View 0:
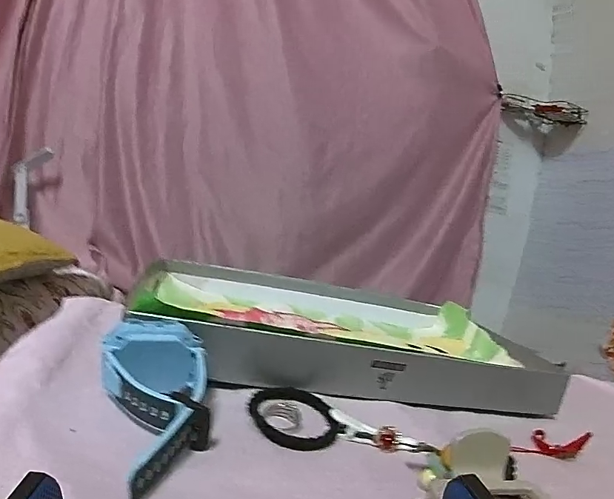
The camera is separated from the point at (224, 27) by 1.35m.
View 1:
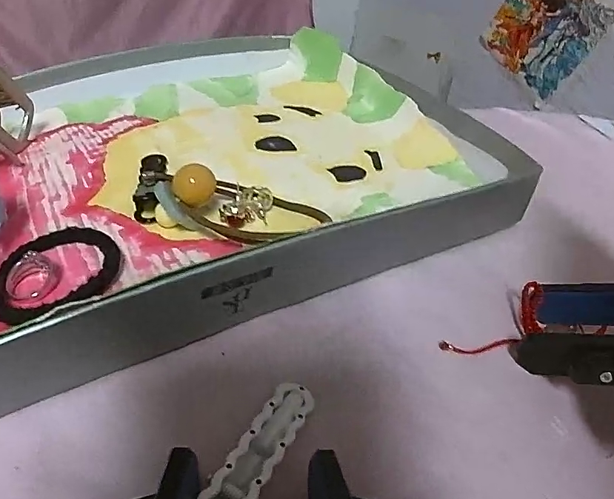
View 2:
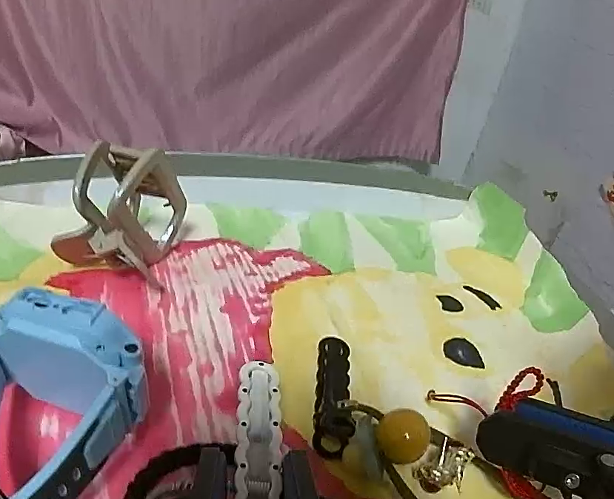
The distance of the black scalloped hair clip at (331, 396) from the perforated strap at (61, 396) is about 0.09m.
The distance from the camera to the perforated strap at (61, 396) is 0.12m.
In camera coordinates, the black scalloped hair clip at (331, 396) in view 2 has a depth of 0.16m.
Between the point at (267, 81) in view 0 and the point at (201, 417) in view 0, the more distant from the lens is the point at (267, 81) in view 0.
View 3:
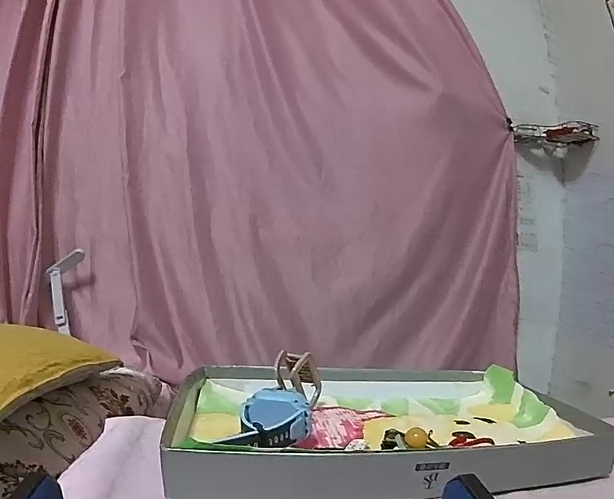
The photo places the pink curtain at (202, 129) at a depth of 1.43m.
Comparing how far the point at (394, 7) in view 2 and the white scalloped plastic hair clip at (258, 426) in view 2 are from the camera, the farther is the point at (394, 7) in view 2.
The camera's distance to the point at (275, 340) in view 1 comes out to 0.15m.
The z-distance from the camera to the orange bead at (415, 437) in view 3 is 0.31m.
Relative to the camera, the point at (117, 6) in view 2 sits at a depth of 0.93m.
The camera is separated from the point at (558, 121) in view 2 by 1.14m.
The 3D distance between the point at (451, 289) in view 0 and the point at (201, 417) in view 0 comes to 1.47m.
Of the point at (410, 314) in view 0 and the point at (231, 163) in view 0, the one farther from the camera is the point at (231, 163) in view 0.
